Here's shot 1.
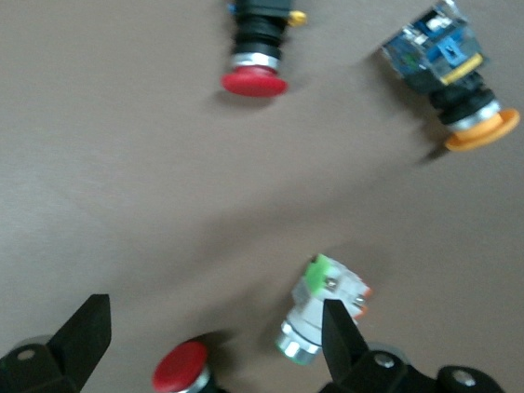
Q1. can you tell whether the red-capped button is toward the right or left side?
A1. Left

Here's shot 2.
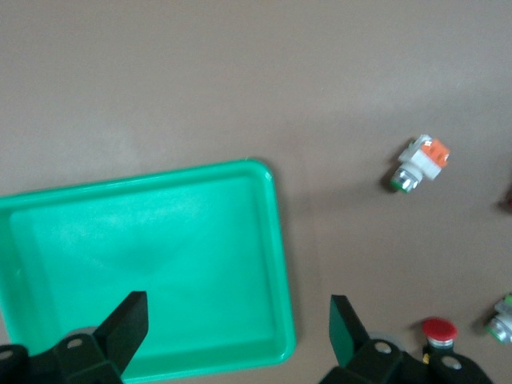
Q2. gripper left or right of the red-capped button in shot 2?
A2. Left

